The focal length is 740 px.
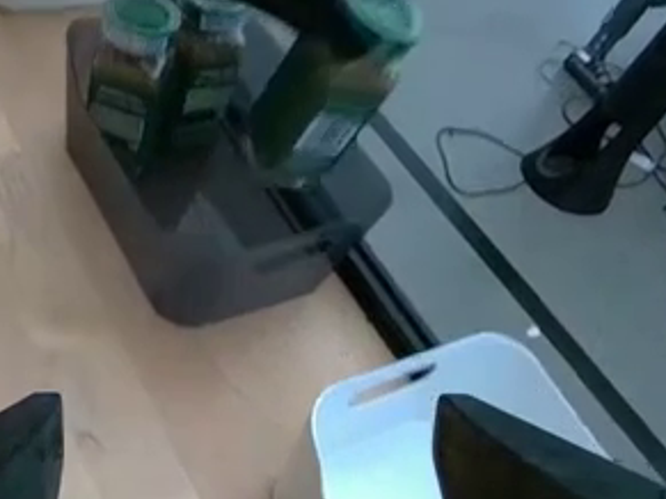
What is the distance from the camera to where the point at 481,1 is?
2.886 m

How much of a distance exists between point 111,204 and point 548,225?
1814 mm

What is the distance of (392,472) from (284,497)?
2.92 inches

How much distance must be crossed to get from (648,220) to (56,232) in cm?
213.7

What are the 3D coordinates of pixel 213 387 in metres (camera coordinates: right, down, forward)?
(-0.067, 0.077, 0.407)

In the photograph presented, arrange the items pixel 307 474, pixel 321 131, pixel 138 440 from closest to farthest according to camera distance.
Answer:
pixel 307 474 → pixel 138 440 → pixel 321 131

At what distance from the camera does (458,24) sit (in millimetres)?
2711

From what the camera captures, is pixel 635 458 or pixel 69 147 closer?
pixel 69 147

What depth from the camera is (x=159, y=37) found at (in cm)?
40.7

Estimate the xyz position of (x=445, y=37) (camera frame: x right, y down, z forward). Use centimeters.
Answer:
(34.7, -69.4, 260.8)

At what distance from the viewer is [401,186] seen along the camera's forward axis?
200.0 centimetres

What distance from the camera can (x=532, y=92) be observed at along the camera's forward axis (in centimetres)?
256.7

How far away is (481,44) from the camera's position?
266.7cm

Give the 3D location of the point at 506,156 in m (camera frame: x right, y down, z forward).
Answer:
(0.473, -0.259, 2.267)

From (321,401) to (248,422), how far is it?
86 millimetres

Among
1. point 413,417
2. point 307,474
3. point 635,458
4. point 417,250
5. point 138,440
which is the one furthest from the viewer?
point 417,250

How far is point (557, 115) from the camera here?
252.3 centimetres

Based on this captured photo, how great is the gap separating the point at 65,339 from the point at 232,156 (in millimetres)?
200

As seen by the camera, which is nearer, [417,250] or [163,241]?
[163,241]

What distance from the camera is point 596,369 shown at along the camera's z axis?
1815 millimetres

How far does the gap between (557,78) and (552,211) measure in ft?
2.311

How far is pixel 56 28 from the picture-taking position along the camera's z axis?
554 millimetres

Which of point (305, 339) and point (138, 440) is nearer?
point (138, 440)
